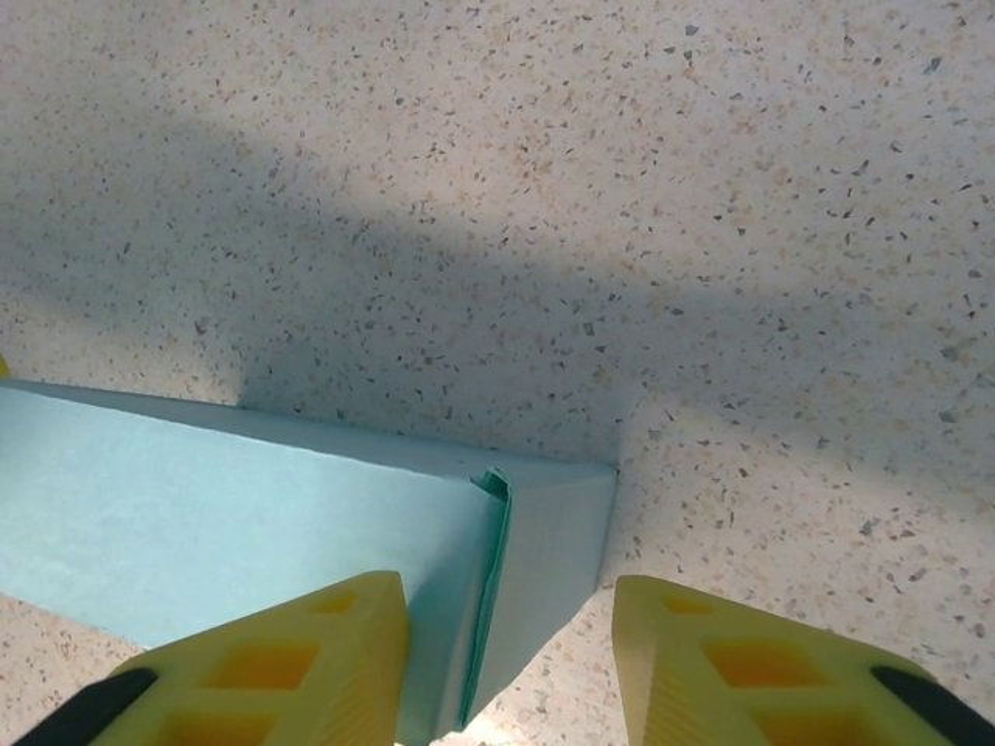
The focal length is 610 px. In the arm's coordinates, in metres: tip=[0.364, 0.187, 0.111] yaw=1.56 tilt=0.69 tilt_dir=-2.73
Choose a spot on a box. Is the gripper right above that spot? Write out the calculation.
Box: at (235, 498)
Where the gripper would land: (544, 583)
Offset right in the picture ≈ -0.056 m
Offset up in the picture ≈ 0.016 m
Picture right, in the arm's axes = (cos(yaw), sin(yaw)) = (cos(1.56), sin(1.56)) = (0.011, 1.000)
Picture up, in the arm's axes = (-sin(yaw), cos(yaw)) = (-1.000, 0.011)
Move = offset right × picture right + offset up × picture up = -0.056 × (0.011, 1.000) + 0.016 × (-1.000, 0.011) = (-0.017, -0.056) m
Target = tip + move = (0.364, 0.187) + (-0.017, -0.056) = (0.347, 0.131) m
Distance to move = √((-0.017)² + (-0.056)²) = 0.059 m
Lined up (within 0.02 m)? 0.059 ≥ 0.02, so no
